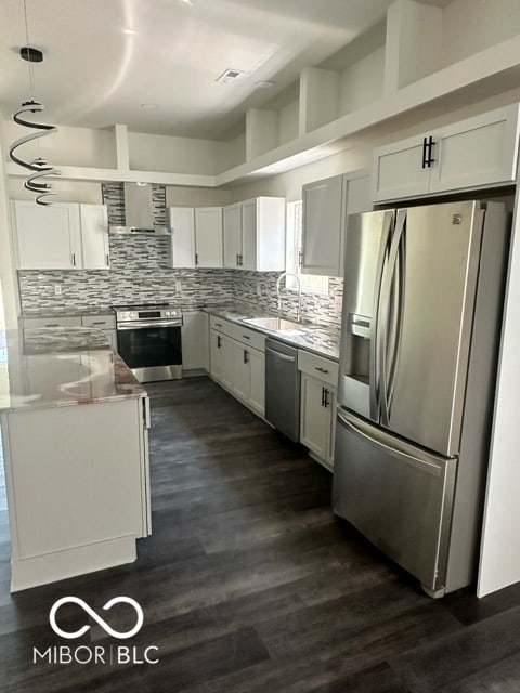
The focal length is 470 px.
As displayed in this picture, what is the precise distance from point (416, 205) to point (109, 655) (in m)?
2.58

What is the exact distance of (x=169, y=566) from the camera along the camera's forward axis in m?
2.47

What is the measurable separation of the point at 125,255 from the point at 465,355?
4.95m

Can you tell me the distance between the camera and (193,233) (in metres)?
6.03

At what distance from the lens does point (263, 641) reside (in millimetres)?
1988

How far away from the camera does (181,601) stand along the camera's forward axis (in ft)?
7.27

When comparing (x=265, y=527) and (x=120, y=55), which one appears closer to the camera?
(x=265, y=527)

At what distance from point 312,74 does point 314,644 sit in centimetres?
388

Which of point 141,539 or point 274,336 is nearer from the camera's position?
point 141,539

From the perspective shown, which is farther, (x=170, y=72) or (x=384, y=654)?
(x=170, y=72)

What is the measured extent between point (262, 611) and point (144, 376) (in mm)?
4096

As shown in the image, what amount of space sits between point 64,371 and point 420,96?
2.56 meters

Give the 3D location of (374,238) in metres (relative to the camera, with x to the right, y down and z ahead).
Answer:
(0.59, -0.55, 2.42)

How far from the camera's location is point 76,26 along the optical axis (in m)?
3.05

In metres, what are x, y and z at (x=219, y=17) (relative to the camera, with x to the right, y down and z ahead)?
(-0.25, -2.04, 2.93)

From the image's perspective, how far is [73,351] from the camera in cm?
330

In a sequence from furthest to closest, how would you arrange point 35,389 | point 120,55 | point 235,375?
point 235,375 > point 120,55 > point 35,389

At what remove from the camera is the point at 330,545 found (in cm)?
266

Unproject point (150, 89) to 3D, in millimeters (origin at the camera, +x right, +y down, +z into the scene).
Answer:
(-987, -2311, 4234)

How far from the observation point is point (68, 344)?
11.6 ft

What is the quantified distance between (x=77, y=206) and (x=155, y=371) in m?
2.15

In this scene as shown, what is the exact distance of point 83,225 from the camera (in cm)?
552

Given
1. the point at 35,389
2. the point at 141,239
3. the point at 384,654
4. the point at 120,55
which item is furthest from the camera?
the point at 141,239
